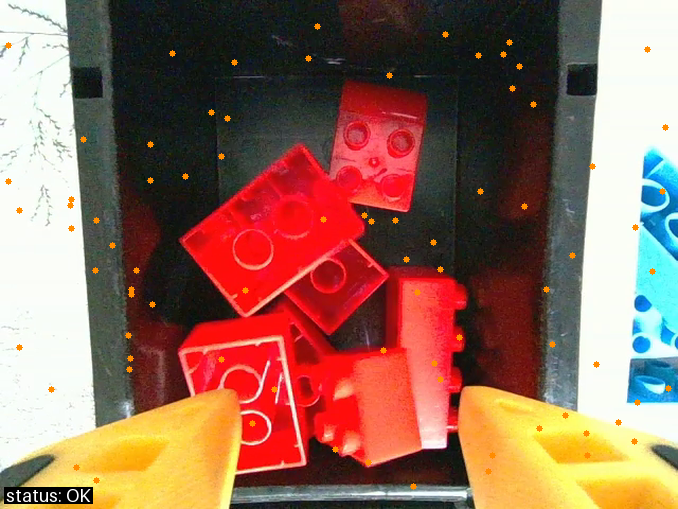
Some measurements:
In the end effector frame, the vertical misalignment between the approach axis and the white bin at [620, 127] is fifty-seven millimetres up.
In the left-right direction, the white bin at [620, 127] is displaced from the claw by sixty-two millimetres to the right.
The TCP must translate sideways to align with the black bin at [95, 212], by sixty millimetres to the left.
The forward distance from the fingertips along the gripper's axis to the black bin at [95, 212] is twenty-one millimetres.
